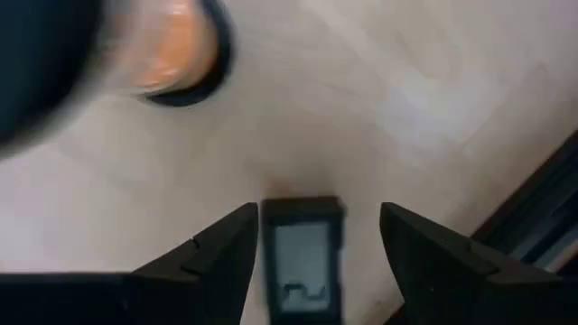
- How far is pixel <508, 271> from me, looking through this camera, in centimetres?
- 6.0 cm
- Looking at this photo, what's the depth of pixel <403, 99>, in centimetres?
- 12.1 cm
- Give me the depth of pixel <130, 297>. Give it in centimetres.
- 3.7 cm
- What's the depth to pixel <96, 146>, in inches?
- 4.7 in
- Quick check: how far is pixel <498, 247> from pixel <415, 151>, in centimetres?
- 5.6 cm
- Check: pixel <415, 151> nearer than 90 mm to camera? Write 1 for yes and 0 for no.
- 0
